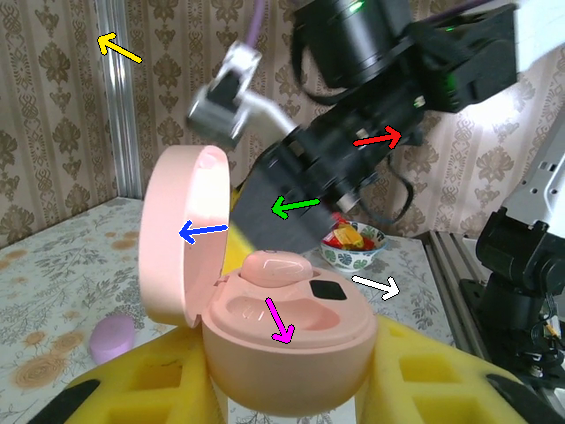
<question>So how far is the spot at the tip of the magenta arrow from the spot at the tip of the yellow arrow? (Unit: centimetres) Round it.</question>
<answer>88 cm</answer>
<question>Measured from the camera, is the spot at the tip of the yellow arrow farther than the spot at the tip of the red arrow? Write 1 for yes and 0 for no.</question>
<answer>1</answer>
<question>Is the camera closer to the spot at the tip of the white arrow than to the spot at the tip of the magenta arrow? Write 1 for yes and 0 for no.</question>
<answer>0</answer>
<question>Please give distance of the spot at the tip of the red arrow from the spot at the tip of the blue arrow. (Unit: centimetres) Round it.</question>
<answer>23 cm</answer>
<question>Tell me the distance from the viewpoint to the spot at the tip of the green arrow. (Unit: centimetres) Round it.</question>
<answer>20 cm</answer>
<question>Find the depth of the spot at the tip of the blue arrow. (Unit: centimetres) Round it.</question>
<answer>6 cm</answer>
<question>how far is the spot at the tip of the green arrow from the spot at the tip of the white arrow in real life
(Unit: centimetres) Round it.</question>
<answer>38 cm</answer>
